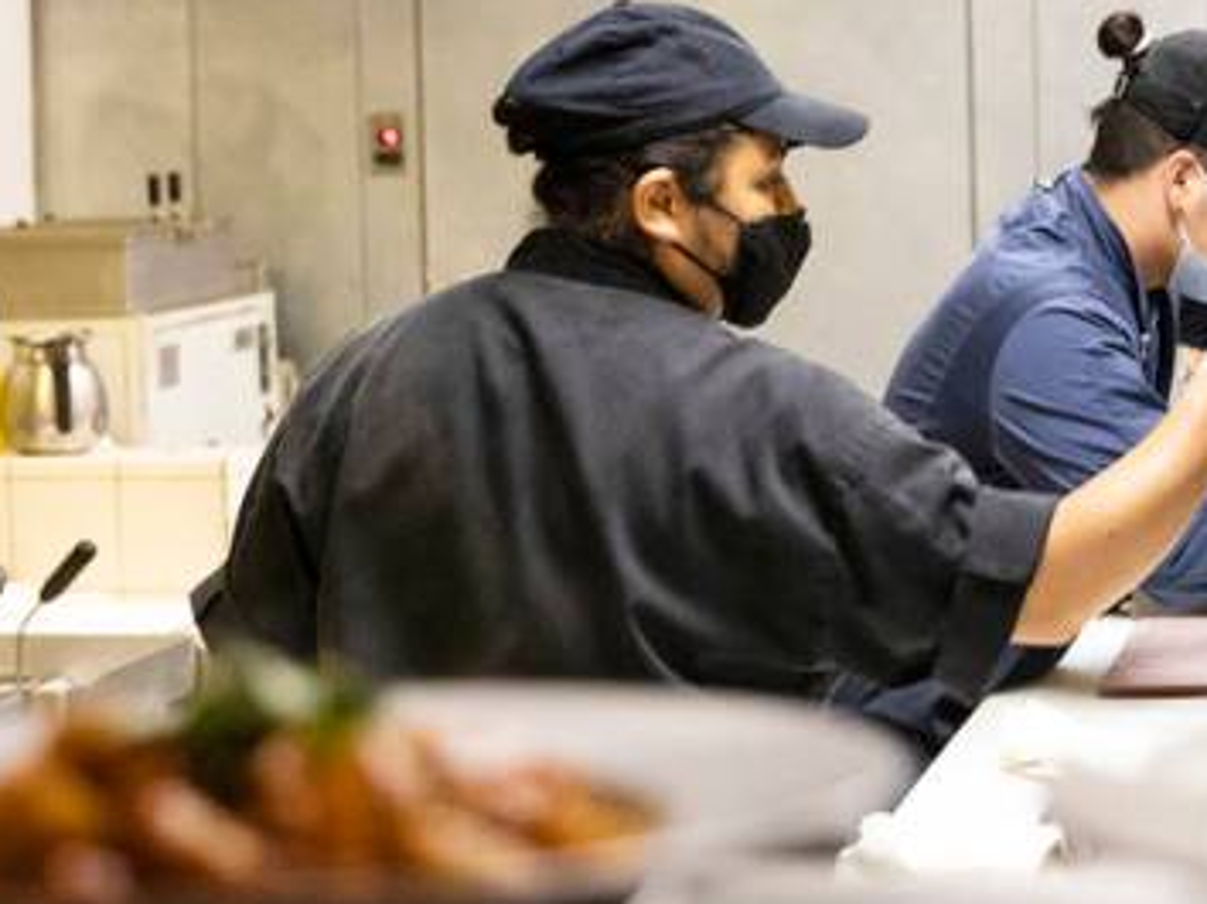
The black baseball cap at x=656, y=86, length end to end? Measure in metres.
0.29
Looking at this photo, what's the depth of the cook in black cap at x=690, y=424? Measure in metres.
3.84
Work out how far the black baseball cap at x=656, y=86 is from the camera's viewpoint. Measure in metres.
3.96
